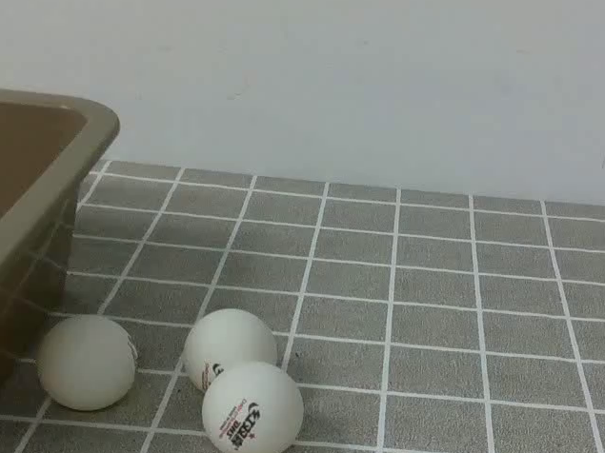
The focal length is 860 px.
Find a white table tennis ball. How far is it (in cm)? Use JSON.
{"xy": [252, 400], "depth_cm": 33.9}
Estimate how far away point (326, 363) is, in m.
0.41
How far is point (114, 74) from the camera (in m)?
0.54
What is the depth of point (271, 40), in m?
0.53
